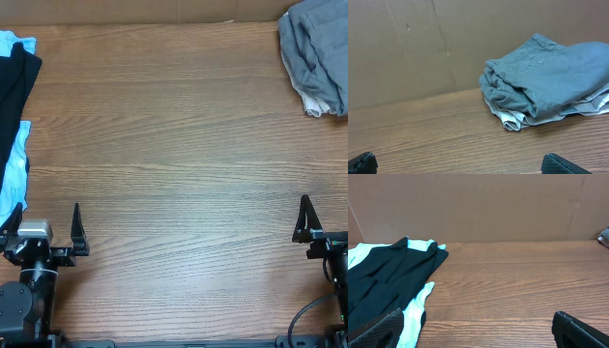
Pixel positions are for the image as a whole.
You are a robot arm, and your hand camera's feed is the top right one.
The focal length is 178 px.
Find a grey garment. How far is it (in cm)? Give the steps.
Pixel: (554, 71)
Edge pixels: (493, 102), (602, 42)
Apparent span = √((602 - 493)² + (102 - 42)²) = 124 px
Actual span ≈ 28.2 cm
Depth = focal length · actual span / apparent span = 178 · 28.2 / 124 = 40.5 cm
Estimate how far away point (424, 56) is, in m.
0.61
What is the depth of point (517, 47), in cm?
58.1
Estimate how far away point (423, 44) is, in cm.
59.3
